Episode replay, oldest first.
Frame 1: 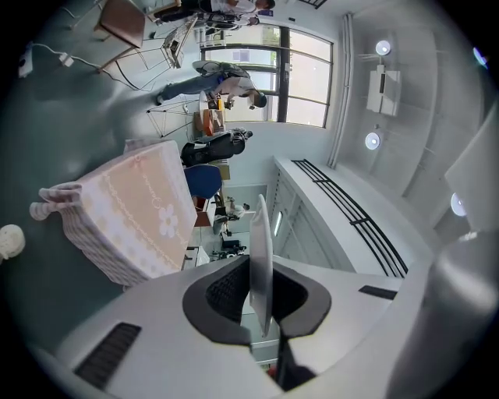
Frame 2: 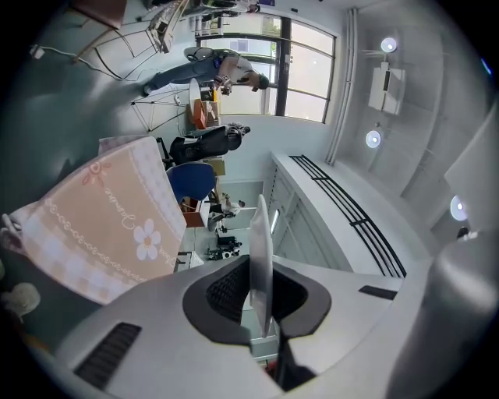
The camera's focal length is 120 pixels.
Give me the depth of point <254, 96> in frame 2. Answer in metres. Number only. 2.83
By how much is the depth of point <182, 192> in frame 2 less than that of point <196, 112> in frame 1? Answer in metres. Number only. 1.19
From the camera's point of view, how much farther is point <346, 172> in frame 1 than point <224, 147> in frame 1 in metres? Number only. 1.96
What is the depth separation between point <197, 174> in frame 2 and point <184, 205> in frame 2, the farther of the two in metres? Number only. 0.84
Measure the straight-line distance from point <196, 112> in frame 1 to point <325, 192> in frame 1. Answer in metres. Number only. 3.65
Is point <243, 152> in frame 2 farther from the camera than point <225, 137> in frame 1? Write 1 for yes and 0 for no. 1
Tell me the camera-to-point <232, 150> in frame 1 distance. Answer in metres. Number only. 1.31
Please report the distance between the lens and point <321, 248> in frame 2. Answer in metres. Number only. 1.93
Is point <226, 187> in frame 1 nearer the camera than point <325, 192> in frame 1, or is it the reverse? point <325, 192> in frame 1
